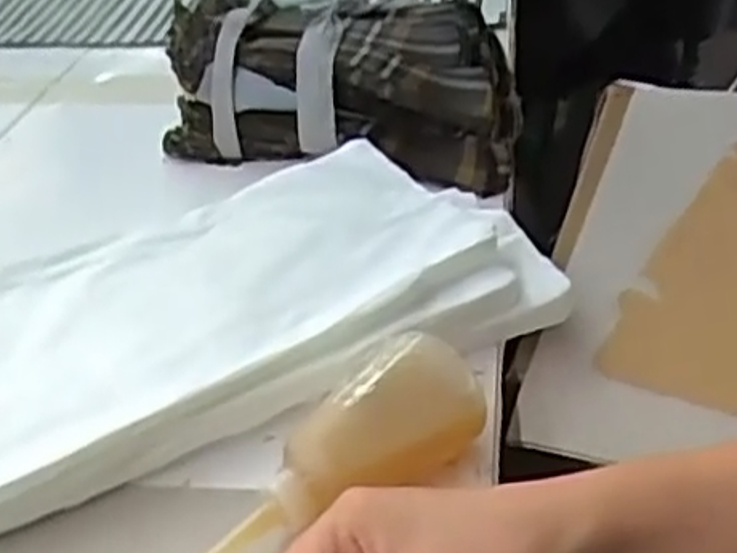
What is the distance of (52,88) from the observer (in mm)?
1044

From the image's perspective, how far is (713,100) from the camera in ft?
3.125

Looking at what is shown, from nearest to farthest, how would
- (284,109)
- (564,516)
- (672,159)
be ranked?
1. (564,516)
2. (284,109)
3. (672,159)

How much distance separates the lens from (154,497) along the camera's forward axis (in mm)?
540

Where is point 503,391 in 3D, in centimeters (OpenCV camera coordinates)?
(8.2, 6.9, 63.1)

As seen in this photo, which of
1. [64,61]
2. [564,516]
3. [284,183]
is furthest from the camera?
[64,61]

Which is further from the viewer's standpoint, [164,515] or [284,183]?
[284,183]

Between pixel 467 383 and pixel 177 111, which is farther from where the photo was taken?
pixel 177 111

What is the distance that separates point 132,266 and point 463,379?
213mm

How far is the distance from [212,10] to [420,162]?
0.237 m

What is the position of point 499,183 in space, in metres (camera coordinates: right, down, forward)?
(0.097, -0.069, 0.774)

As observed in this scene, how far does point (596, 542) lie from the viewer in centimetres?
41.6

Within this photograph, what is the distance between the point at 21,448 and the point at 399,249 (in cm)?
24.9

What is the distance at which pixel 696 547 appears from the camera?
0.427 metres

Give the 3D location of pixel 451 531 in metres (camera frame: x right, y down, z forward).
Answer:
(0.032, 0.100, 0.413)

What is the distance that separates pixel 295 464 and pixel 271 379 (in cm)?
7.2

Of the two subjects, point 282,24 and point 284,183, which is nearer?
point 284,183

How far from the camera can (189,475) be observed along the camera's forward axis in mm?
550

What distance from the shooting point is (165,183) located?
857 millimetres

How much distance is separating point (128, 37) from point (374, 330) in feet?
2.078

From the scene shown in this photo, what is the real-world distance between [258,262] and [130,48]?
55.2 cm

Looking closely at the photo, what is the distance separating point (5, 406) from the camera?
1.905 ft

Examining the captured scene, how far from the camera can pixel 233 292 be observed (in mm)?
601
